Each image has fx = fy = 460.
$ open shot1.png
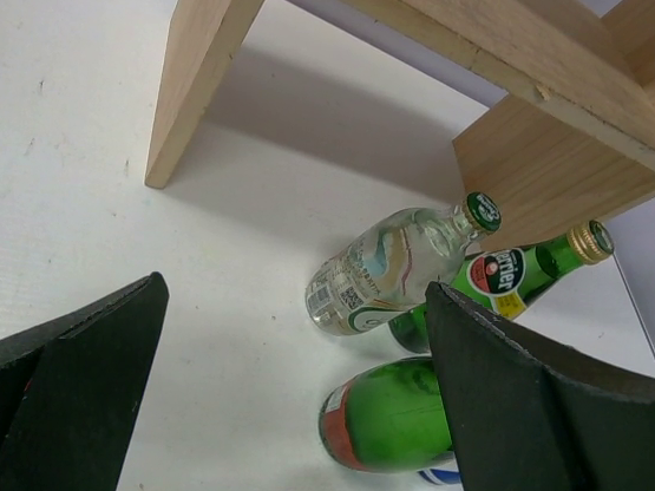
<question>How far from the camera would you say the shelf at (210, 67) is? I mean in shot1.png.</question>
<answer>Close to 254mm.</answer>
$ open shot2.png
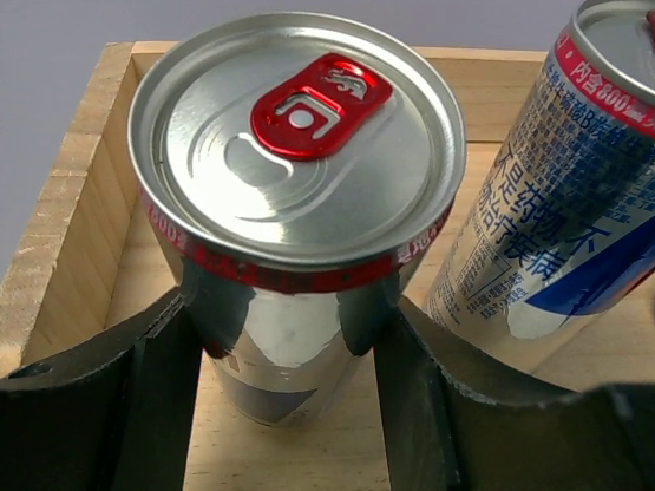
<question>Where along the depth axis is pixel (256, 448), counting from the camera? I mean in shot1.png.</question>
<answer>309mm.</answer>
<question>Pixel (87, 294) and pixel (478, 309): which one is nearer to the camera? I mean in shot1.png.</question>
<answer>Going with pixel (478, 309).</answer>
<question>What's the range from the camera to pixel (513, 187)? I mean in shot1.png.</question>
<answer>Roughly 530mm from the viewpoint.</answer>
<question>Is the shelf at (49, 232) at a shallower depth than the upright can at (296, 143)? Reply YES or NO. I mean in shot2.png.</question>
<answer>NO</answer>
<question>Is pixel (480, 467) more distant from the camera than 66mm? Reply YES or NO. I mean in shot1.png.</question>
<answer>YES</answer>
